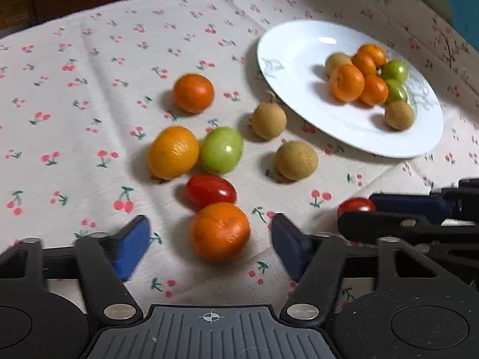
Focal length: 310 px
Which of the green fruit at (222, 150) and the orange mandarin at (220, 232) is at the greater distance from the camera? the green fruit
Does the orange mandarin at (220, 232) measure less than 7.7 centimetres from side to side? yes
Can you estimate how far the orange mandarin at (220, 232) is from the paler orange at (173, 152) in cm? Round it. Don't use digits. six centimetres
